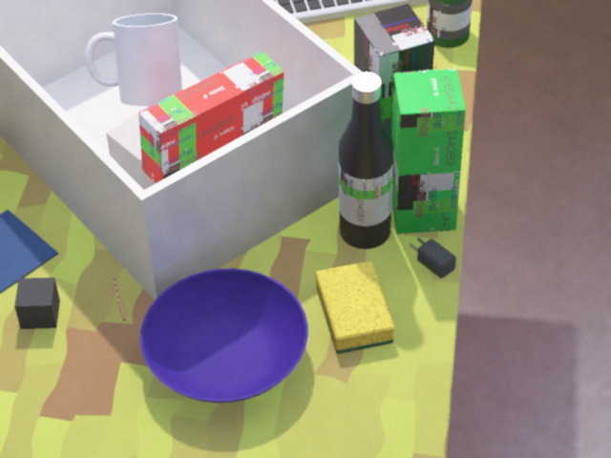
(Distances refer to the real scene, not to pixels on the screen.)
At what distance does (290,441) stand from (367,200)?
28.7 cm

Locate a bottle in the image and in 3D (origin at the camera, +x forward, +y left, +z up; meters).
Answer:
[366, 169], at (1.561, -0.066, 0.065)

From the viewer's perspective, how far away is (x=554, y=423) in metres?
2.32

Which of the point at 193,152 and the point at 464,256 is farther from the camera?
the point at 464,256

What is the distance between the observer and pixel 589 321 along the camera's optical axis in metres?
2.45

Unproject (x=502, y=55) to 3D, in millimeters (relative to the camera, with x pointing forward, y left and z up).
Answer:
(2916, -399, 350)

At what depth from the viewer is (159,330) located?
155.6 centimetres

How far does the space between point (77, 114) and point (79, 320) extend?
0.33 m

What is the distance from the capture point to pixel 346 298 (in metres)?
1.57

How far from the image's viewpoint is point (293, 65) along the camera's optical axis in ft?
5.62

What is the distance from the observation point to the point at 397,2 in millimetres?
1938

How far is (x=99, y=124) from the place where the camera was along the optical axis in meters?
1.80

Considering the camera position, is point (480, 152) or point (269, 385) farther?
point (480, 152)

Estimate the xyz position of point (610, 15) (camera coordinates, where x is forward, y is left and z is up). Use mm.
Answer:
(2992, -633, 443)

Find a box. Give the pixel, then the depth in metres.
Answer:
[209,115], 1.579 metres

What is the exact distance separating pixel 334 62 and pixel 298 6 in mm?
322

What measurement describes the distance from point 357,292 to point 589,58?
1.48 metres

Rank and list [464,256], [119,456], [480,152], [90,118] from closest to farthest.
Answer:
[119,456] → [90,118] → [464,256] → [480,152]

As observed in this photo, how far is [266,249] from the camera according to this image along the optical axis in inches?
65.41
